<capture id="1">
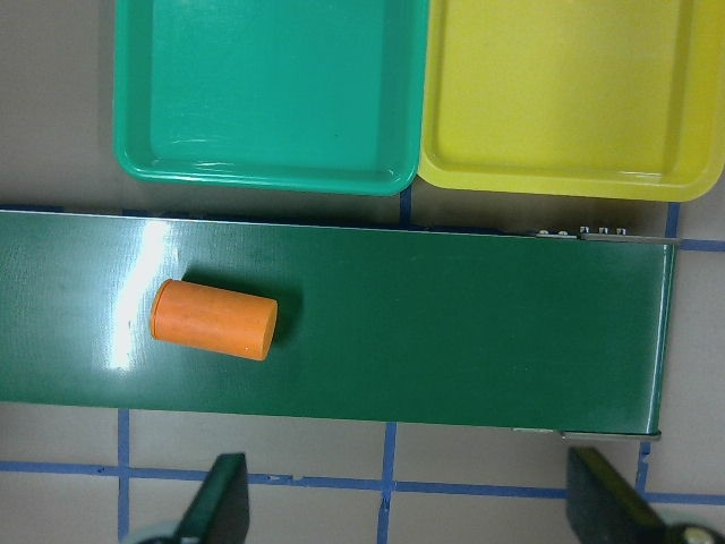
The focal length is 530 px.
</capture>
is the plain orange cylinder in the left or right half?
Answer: Left
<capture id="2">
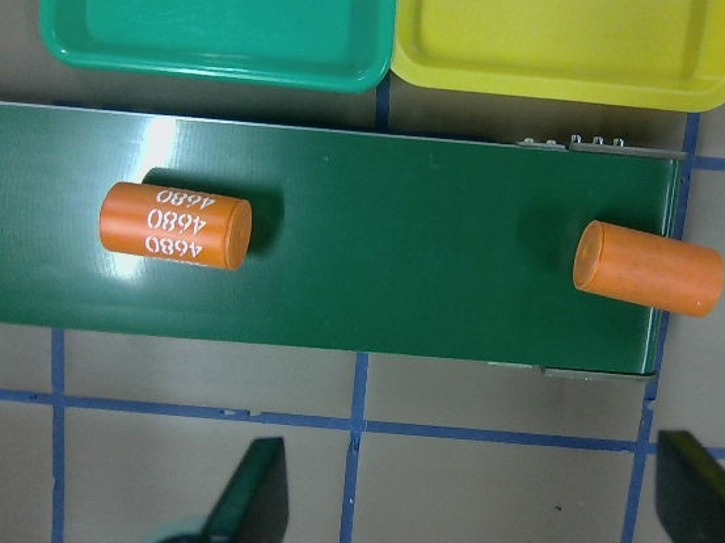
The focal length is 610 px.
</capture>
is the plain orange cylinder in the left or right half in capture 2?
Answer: Right
